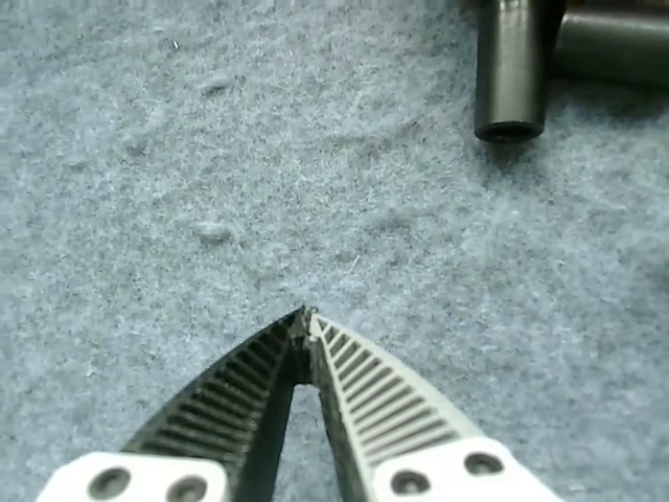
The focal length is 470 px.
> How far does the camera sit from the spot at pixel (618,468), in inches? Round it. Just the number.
5
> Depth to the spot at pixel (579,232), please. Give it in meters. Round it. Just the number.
0.13
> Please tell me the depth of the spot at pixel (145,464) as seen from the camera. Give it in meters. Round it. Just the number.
0.08
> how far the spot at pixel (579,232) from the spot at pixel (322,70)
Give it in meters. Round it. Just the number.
0.09
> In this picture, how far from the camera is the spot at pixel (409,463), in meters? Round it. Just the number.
0.08
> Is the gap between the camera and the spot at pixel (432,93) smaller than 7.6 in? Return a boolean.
true
